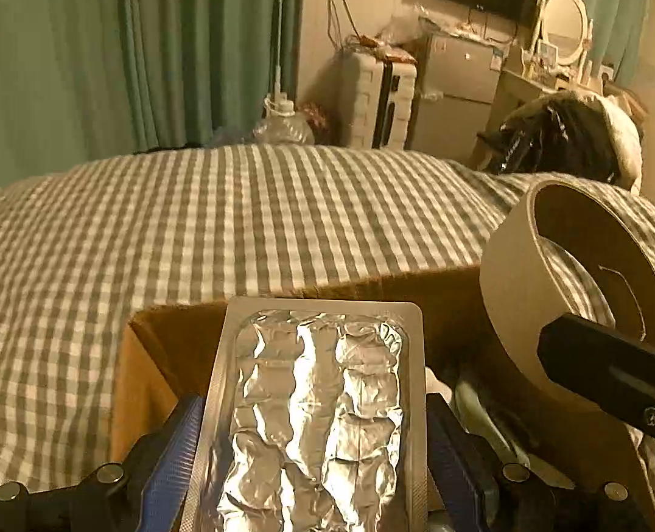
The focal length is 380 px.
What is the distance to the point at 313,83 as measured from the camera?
6.115ft

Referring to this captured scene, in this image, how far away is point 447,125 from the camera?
5.513 feet

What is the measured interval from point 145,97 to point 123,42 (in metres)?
0.36

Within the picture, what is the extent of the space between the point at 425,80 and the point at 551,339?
173.7 cm

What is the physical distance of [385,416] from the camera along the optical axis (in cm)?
10.6

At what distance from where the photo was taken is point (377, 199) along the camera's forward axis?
0.39 m

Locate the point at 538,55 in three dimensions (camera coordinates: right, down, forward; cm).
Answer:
(119.9, -122.9, 163.8)

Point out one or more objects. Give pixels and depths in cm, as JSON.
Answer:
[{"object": "grey-and-white checked bedspread", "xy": [81, 263], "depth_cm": 29.7}, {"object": "silver foil blister pack", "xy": [313, 447], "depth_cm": 10.0}, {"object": "open cardboard box", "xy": [154, 366], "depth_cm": 16.7}]

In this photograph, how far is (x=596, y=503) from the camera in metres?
0.06

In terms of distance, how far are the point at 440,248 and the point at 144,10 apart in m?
1.99

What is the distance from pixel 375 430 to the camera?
104mm

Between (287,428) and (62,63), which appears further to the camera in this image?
(62,63)

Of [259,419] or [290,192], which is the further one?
[290,192]

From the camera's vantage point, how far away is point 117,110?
1.57m

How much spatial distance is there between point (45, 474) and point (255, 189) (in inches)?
13.22

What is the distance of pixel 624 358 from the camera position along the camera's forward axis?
0.06 m

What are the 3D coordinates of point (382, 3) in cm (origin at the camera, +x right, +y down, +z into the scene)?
(29.7, -137.4, 158.5)

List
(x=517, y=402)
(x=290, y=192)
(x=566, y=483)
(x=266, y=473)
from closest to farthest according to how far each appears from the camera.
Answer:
(x=266, y=473) → (x=566, y=483) → (x=517, y=402) → (x=290, y=192)
